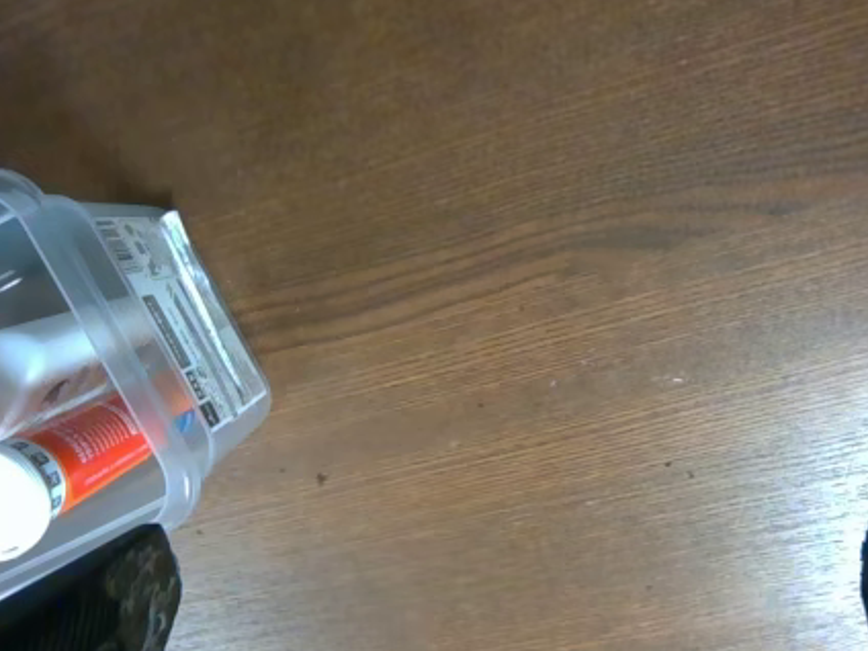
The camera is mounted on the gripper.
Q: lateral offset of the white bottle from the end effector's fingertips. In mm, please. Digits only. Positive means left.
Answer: 159
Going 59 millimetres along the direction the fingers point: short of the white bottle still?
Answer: Yes.
